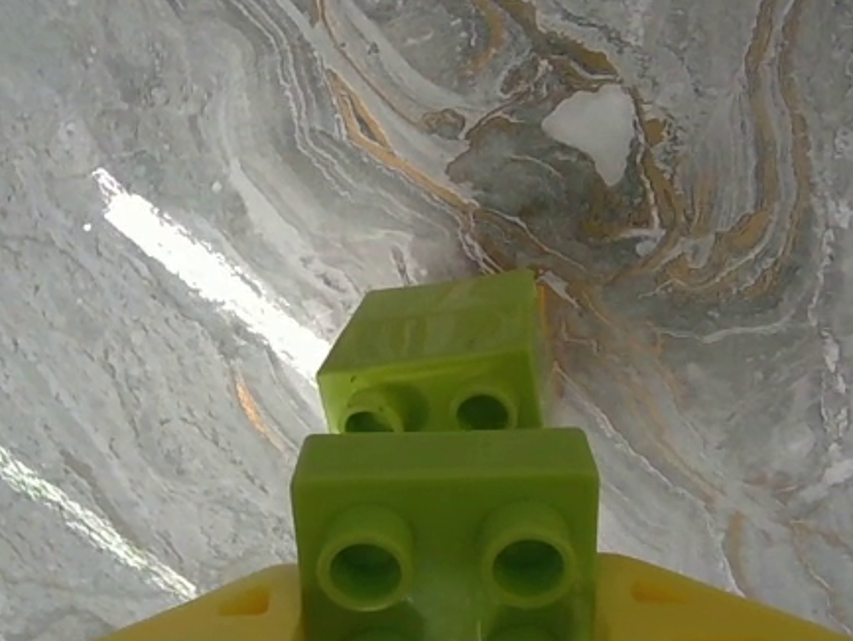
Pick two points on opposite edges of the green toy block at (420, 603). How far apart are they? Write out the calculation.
True size ≈ 3.0 cm
Endpoints: (304, 603), (591, 603)
Size in pixels = 591 - 304 = 287 px
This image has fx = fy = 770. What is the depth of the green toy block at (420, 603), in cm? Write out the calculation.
Distance = focal length * true size / size in pixels = 770 * 3.0 / 287 = 8.0 cm
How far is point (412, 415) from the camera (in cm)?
10.5
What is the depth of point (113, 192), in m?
0.19
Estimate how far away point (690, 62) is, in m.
0.16
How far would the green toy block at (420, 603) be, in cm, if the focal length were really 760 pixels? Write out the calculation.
Distance = focal length * true size / size in pixels = 760 * 3.0 / 287 = 7.9 cm
